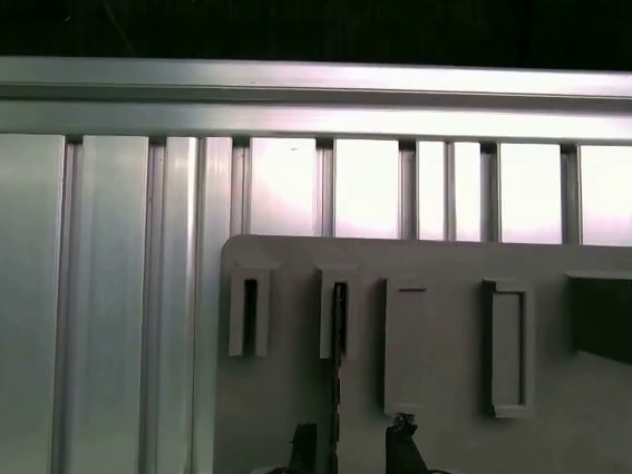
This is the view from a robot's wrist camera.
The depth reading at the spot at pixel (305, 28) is 40 inches.
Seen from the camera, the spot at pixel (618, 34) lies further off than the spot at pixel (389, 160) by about 33 inches.
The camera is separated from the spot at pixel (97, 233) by 8 inches.
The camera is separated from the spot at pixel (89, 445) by 8 inches.
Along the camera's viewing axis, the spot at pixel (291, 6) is 40 inches out.
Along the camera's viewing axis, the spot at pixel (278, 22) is 40 inches out.
